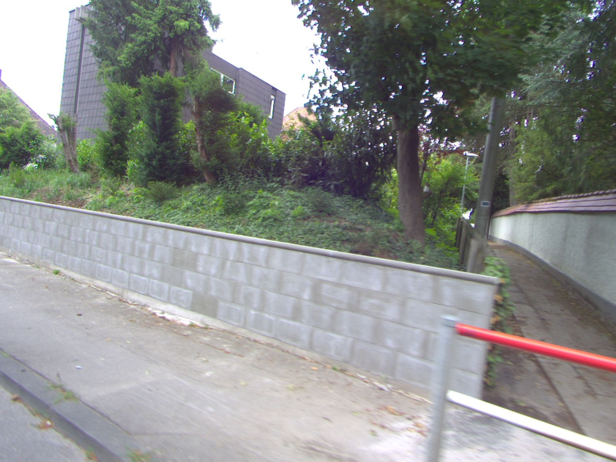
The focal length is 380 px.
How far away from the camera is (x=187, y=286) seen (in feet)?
17.4

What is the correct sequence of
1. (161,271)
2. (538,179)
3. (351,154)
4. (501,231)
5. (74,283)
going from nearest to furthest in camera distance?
(161,271), (74,283), (351,154), (538,179), (501,231)

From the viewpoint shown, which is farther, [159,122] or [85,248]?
[159,122]

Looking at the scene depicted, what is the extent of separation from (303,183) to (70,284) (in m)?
5.18

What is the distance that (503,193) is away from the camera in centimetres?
3099

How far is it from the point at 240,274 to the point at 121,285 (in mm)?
2569

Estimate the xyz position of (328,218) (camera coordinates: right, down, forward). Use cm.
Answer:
(40, -24, 740)

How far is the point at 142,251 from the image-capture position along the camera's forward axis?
5.95 meters

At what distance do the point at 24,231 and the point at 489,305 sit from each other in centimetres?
903

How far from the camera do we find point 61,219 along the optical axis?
7423mm

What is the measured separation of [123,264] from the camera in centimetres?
624

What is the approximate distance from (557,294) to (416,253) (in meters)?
3.58

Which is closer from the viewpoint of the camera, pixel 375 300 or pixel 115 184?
pixel 375 300

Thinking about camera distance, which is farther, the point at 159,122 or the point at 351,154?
the point at 159,122

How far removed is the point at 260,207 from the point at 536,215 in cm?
1037

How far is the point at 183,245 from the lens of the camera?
541 centimetres

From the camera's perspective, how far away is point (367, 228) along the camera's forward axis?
23.5 ft

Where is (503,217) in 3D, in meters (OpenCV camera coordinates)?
(12.67, -0.86, 23.87)

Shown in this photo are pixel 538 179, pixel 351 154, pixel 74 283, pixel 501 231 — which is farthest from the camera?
pixel 501 231

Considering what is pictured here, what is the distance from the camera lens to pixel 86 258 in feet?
22.5

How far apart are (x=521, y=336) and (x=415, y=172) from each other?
3.57m

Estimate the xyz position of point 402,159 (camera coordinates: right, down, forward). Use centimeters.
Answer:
(191, -138, 759)

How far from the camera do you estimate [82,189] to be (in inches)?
466
